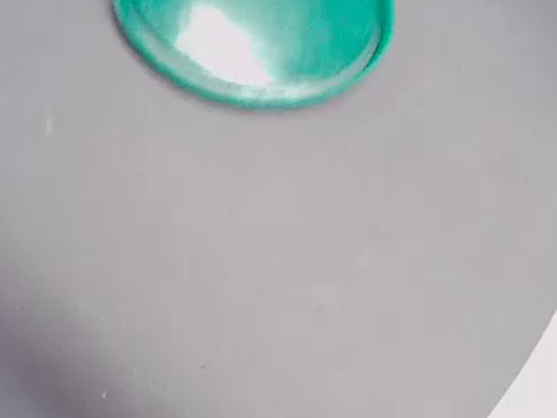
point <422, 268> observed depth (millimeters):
140
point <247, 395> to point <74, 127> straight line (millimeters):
85
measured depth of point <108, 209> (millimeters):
122
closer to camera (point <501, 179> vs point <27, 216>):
point <27, 216>
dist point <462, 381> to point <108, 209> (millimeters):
121
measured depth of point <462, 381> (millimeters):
139
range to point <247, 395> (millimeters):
125
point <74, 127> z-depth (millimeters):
123
